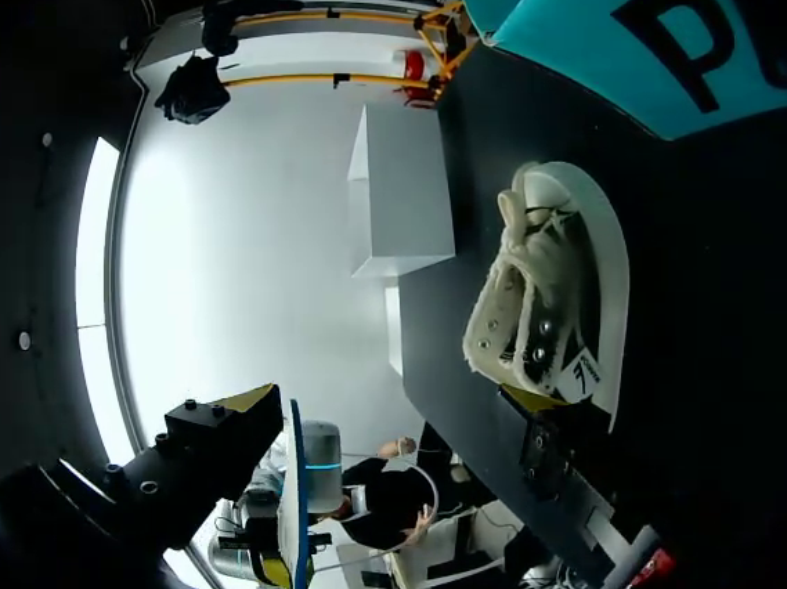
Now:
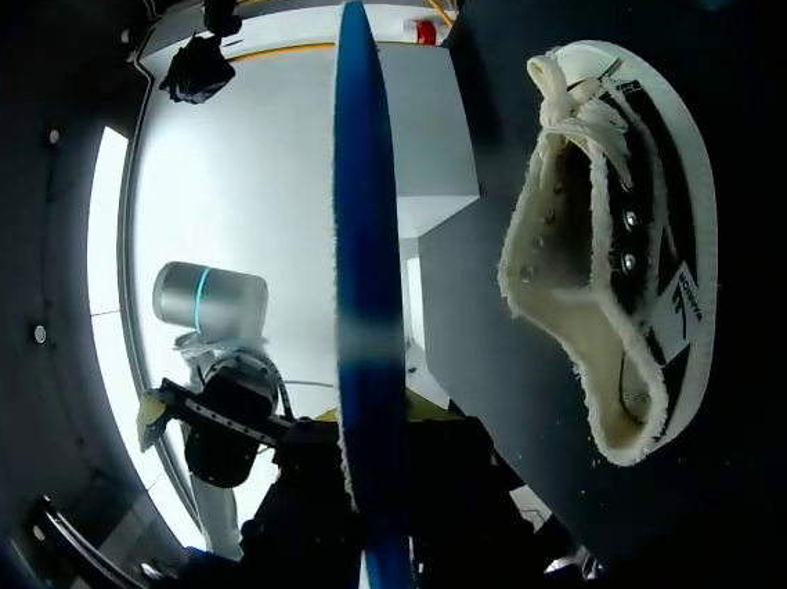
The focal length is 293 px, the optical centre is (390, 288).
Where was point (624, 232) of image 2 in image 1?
[539, 336]
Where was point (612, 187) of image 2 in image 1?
[535, 309]
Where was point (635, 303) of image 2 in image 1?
[541, 377]
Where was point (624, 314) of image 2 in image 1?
[532, 383]
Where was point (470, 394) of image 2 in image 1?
[441, 419]
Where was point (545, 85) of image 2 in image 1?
[508, 216]
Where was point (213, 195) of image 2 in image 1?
[201, 218]
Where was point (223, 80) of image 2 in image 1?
[218, 105]
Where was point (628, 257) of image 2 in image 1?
[540, 351]
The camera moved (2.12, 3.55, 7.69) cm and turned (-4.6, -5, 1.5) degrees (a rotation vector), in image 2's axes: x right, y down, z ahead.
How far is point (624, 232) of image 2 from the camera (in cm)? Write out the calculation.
Match in image 1: (539, 336)
Lens distortion: too large to triangulate
Estimated depth ≈ 8.1 cm
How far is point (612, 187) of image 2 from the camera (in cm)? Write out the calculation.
Match in image 1: (535, 309)
Lens distortion: too large to triangulate
Estimated depth ≈ 8.3 cm
